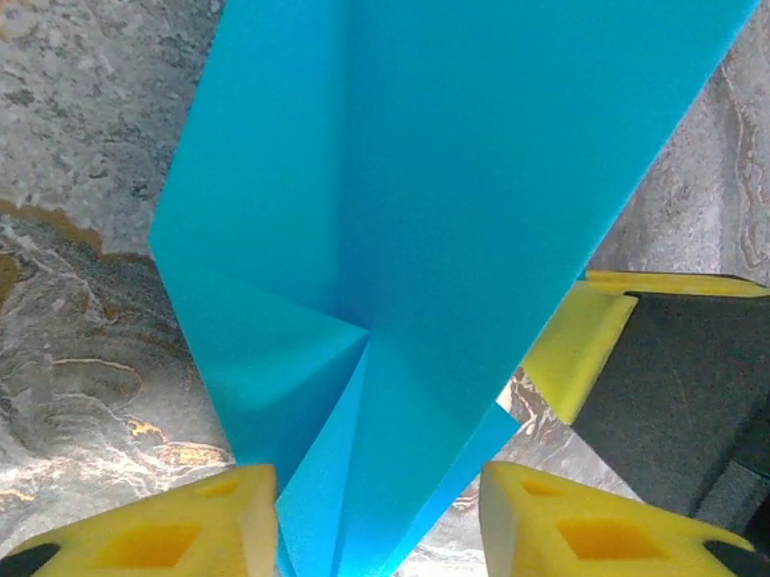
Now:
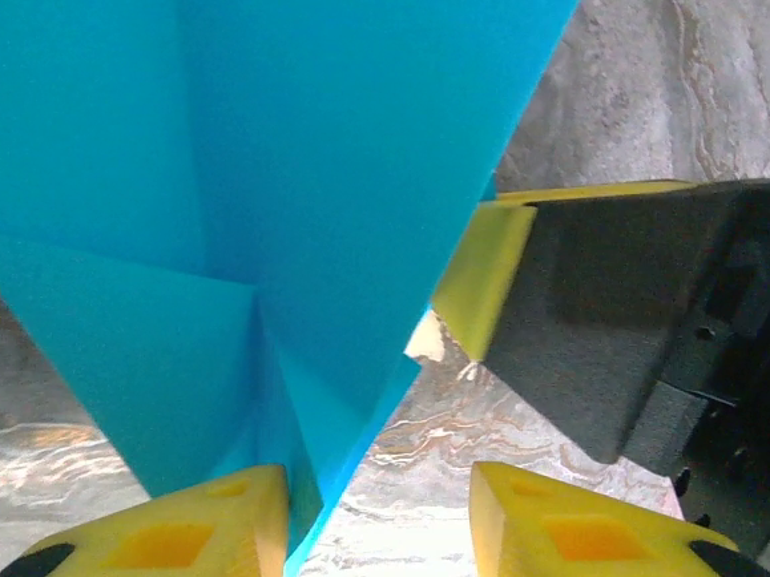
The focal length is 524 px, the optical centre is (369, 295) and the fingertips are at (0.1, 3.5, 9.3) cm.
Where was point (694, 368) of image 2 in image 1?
[764, 452]
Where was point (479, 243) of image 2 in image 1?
[576, 321]
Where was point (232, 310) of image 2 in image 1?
[344, 349]
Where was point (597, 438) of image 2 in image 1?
[671, 504]
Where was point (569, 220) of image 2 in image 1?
[667, 312]
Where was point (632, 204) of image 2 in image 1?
[725, 305]
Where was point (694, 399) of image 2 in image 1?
[761, 479]
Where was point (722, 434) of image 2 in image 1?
out of view
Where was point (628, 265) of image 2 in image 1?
[716, 356]
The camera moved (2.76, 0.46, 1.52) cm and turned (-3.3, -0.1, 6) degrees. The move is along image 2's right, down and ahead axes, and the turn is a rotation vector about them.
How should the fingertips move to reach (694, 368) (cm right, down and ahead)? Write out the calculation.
Match in image 1: (764, 452)
Lens distortion: small
Corrected for the turn = (764, 452) rotated by (3.3, 0.1, -6) degrees = (773, 378)
Shift in x = 773 - 694 = 79 px
Pixels from centre = 773 - 369 = 404 px
Depth = (focal length · move right - pixels from centre · move ahead) / shift = (524 · 2.76 - 404 · 1.52) / 79 = (1446.24 - 614.08) / 79 = 832.16 / 79 = 10.5 cm
Right of the camera = (x - centre x) · depth / focal length = (694 - 369) · 10.5 / 524 = 6.5 cm
Down from the camera = (y - centre y) · depth / focal length = (368 - 295) · 10.5 / 524 = 1.5 cm
Offset = (right, down, depth) - fingertips = (6.5, 1.5, 10.5) - (0.1, 3.5, 9.3) = (6.4, -2.0, 1.2) cm
Between the fingers? no
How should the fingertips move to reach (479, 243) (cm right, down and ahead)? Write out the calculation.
Match in image 1: (576, 321)
Lens distortion: small
Corrected for the turn = (576, 321) rotated by (3.3, 0.1, -6) degrees = (577, 269)
Shift in x = 577 - 479 = 98 px
Pixels from centre = 577 - 369 = 208 px
Depth = (focal length · move right - pixels from centre · move ahead) / shift = (524 · 2.76 - 208 · 1.52) / 98 = (1446.24 - 316.16) / 98 = 1130.08 / 98 = 11.5 cm
Right of the camera = (x - centre x) · depth / focal length = (479 - 369) · 11.5 / 524 = 2.4 cm
Down from the camera = (y - centre y) · depth / focal length = (243 - 295) · 11.5 / 524 = -1.1 cm
Offset = (right, down, depth) - fingertips = (2.4, -1.1, 11.5) - (0.1, 3.5, 9.3) = (2.3, -4.6, 2.2) cm
Between the fingers? no
